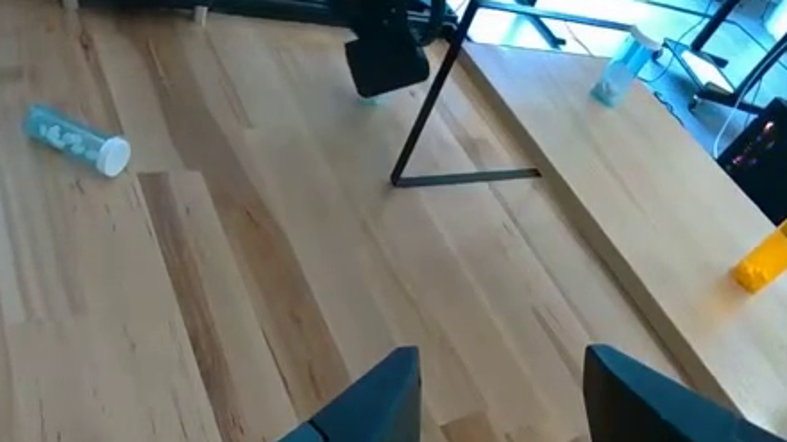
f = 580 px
Query: To get the light blue bottle located at column 101, row 151 out of the picture by the longest sideways route, do I slide it left or right? Format: JSON
Result: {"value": "right"}
Query: Which side of the image, left or right, is farther from the light blue bottle located at column 101, row 151? Format: JSON
Result: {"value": "right"}
